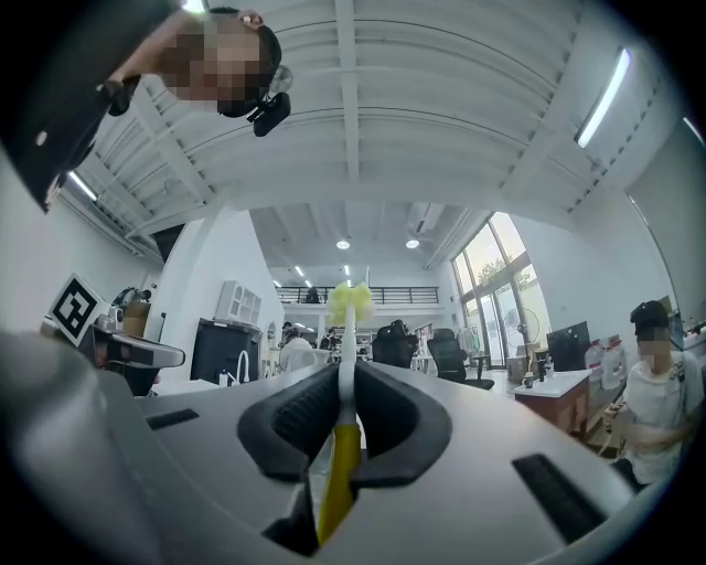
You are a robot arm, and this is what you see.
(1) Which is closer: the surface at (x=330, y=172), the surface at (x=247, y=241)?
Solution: surface at (x=330, y=172)
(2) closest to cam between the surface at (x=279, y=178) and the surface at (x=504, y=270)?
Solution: surface at (x=279, y=178)
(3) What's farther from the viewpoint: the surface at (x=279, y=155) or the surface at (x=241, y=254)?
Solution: surface at (x=241, y=254)
